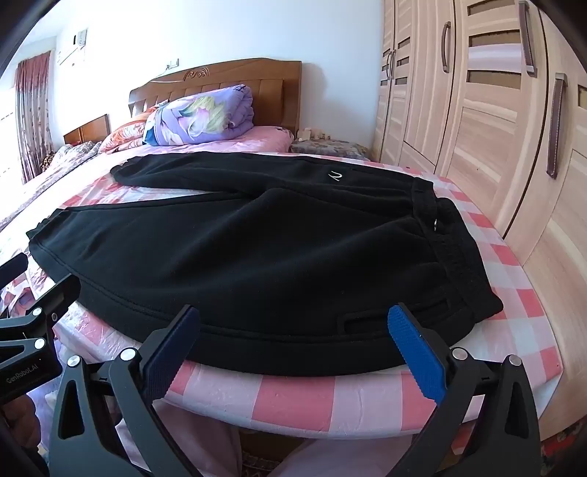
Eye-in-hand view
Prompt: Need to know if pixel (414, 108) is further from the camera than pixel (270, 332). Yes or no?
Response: Yes

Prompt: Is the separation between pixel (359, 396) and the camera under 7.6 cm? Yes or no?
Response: No

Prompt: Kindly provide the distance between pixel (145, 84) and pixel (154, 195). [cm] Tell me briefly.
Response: About 237.5 cm.

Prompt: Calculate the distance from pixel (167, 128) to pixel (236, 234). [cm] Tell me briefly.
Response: Around 142.6 cm.

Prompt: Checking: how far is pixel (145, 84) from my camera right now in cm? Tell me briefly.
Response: It's about 152.9 cm away.

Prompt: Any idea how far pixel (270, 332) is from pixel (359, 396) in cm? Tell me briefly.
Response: Somewhere around 7.2 cm.

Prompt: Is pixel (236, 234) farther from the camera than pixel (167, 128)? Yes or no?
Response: No

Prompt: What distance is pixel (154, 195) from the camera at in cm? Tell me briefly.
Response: 32.0 cm, roughly.

